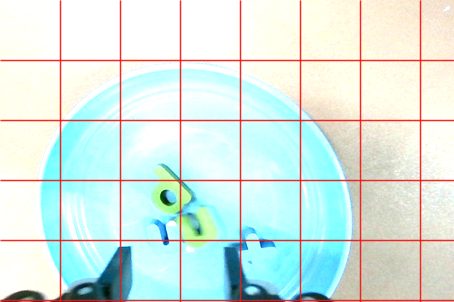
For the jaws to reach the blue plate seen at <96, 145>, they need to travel 0.06 m left, 0.06 m up and 0.05 m forward.
